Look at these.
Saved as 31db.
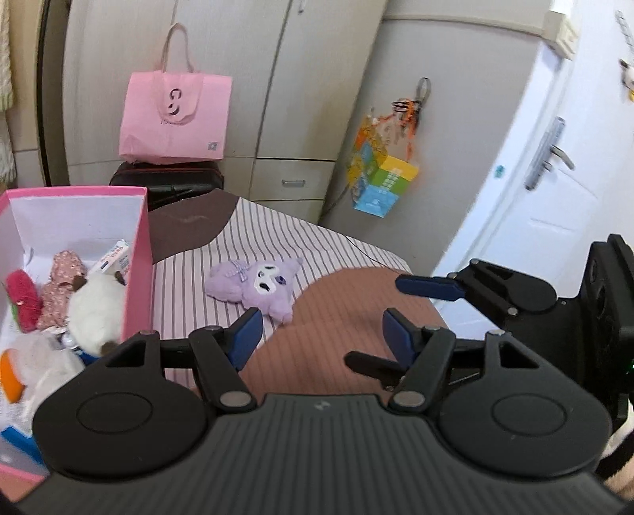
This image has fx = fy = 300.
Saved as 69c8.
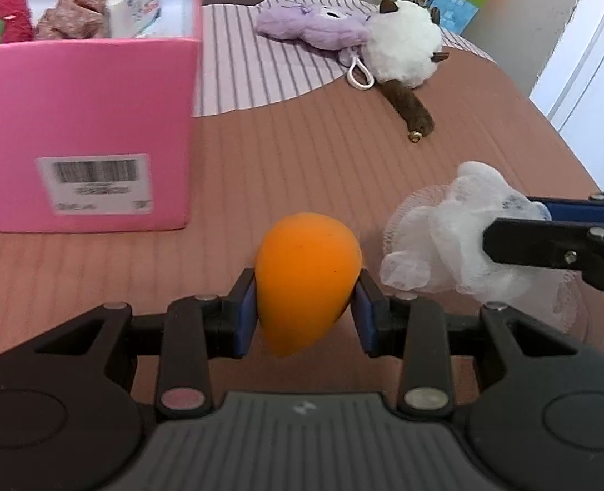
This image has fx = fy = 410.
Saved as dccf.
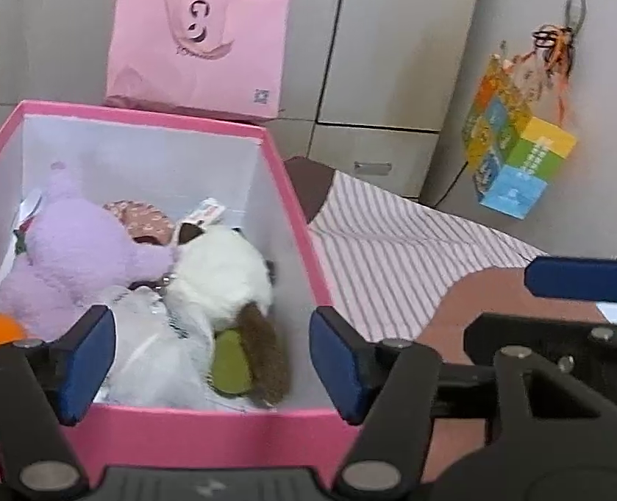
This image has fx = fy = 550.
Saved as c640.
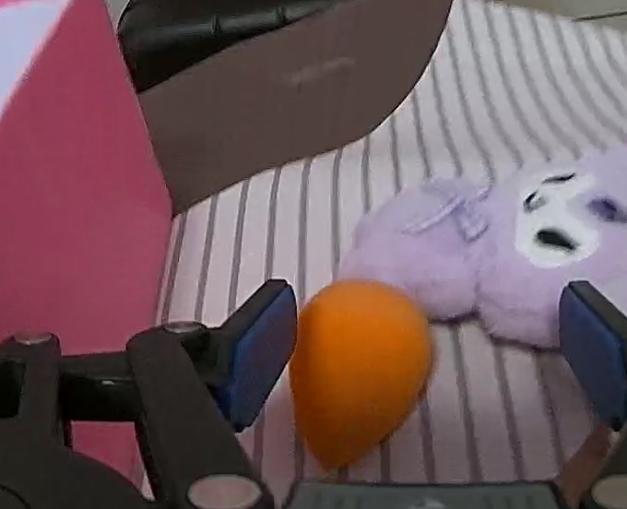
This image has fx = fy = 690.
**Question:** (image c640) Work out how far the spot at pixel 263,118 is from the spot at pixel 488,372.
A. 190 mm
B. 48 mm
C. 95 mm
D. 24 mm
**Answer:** A.

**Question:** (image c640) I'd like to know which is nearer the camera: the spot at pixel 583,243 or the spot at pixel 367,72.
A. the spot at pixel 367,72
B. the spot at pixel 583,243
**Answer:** B.

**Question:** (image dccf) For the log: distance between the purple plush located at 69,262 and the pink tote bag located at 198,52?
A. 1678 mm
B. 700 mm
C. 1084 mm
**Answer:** B.

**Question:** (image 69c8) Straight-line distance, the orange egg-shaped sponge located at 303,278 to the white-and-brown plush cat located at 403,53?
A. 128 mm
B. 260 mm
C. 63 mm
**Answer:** B.

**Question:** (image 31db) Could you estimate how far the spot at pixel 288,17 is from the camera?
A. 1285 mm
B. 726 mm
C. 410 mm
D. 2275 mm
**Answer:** B.

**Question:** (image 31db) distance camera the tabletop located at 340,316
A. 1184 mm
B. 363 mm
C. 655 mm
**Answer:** B.

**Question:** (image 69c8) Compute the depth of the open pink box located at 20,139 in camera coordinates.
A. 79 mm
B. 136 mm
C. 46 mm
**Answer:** B.

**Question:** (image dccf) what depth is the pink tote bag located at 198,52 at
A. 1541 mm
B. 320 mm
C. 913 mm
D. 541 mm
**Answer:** C.

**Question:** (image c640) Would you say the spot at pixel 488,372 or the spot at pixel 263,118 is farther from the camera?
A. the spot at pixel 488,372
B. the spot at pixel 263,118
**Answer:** B.

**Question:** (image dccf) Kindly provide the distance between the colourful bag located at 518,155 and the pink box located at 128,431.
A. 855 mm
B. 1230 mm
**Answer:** A.

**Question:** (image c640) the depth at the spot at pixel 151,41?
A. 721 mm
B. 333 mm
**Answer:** A.

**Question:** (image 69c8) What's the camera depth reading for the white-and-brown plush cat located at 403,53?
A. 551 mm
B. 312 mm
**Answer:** B.

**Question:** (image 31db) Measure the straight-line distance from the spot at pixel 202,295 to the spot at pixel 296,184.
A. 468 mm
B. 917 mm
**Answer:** B.

